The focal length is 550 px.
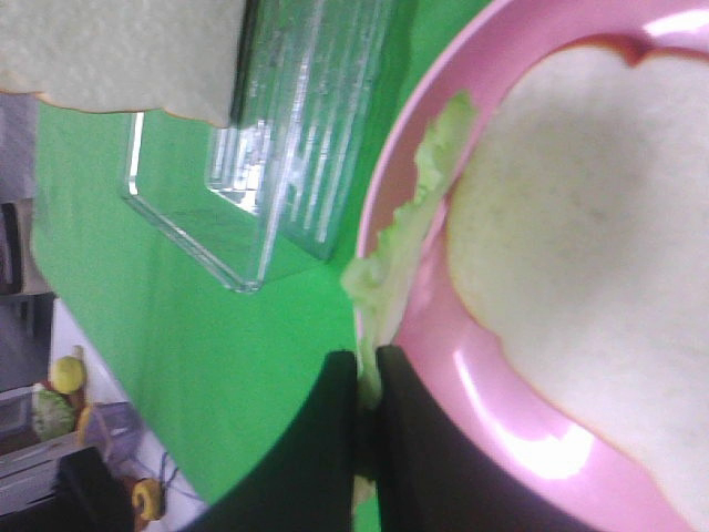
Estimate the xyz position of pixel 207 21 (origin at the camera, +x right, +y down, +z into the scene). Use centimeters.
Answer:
(-7.3, -11.1, 27.6)

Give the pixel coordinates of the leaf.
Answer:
(404, 245)

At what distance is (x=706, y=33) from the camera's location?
0.145 m

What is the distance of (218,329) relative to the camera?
1.132ft

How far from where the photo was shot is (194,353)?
369mm

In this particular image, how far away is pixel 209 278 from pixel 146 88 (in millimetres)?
124

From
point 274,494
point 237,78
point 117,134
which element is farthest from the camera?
point 117,134

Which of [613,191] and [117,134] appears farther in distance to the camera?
[117,134]

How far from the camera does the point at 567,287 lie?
15.4 cm

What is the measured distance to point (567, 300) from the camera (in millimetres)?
154

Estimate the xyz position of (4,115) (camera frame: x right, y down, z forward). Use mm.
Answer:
(-1940, -719, 3105)

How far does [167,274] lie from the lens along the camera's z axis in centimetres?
38.6

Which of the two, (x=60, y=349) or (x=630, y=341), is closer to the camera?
(x=630, y=341)

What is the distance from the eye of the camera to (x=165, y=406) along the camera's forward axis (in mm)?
405

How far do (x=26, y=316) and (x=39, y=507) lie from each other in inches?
116.16

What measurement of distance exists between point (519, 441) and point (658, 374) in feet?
0.199

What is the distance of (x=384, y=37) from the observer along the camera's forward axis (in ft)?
0.748

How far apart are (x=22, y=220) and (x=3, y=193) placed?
6.482 feet
